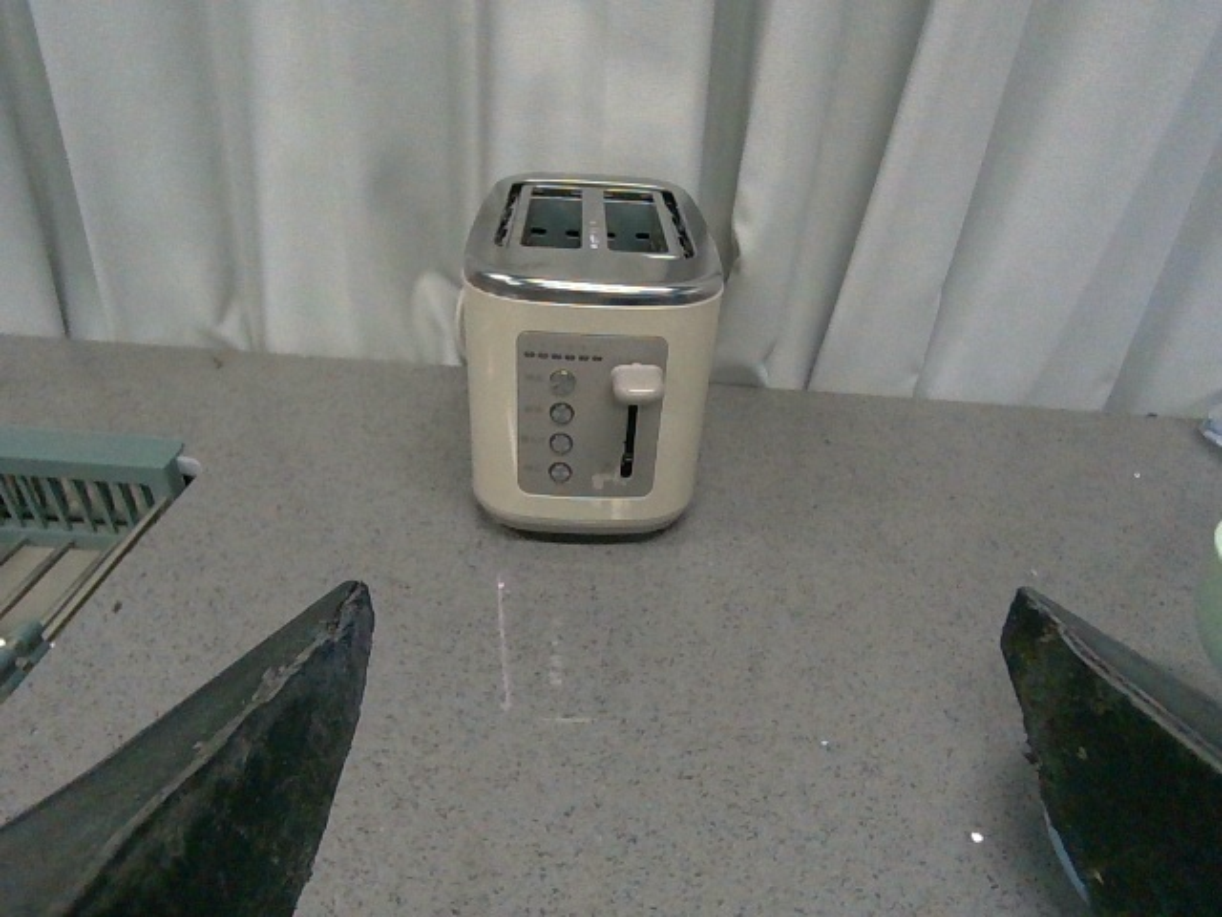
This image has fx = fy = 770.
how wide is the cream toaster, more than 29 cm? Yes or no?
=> No.
